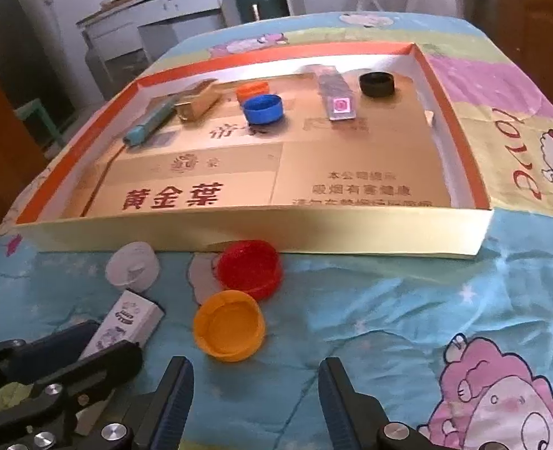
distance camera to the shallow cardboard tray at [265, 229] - 16.1 centimeters.
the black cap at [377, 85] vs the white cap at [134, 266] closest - The white cap.
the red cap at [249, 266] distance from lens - 16.2 centimeters.
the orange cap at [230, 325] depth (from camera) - 14.1 centimeters.
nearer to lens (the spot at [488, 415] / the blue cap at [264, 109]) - The spot at [488, 415].
